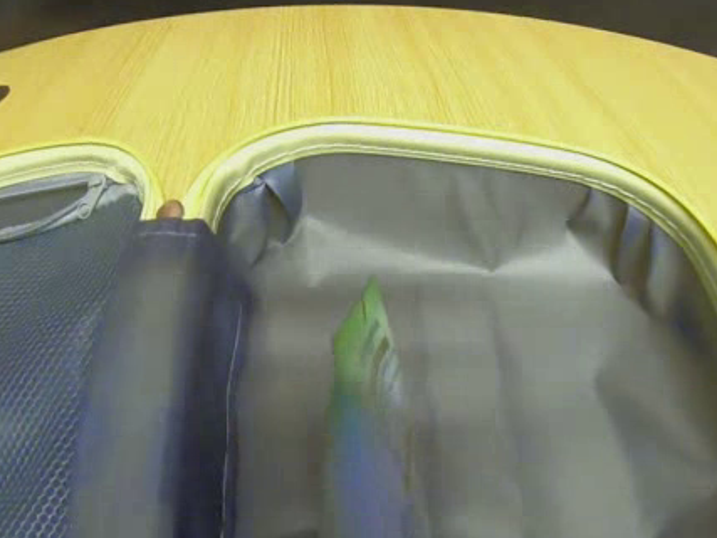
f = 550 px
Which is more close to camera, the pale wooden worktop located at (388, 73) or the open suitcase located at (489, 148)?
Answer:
The open suitcase
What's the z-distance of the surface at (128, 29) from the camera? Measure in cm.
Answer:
50.4 cm
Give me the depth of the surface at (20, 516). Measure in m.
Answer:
0.142 m
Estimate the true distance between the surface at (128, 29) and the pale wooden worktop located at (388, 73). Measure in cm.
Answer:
30.7 cm
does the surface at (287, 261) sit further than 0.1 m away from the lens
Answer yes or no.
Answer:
Yes
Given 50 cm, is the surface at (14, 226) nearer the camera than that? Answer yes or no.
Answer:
Yes
